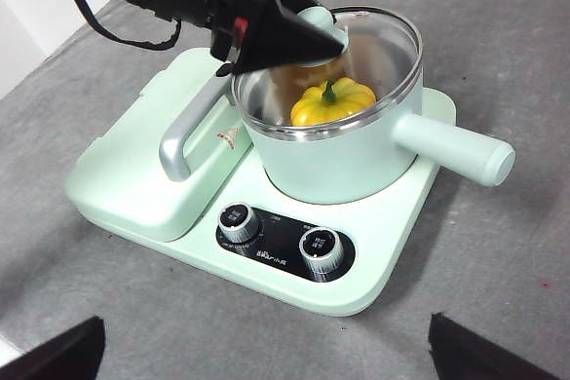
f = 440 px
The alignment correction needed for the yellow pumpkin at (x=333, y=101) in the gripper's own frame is 6.0 centimeters to the right and 3.3 centimeters up.
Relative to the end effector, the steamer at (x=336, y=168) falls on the right.
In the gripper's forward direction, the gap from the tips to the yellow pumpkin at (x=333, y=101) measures 30.0 centimeters.
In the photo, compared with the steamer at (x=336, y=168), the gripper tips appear lower.
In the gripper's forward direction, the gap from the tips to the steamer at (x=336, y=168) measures 23.8 centimeters.
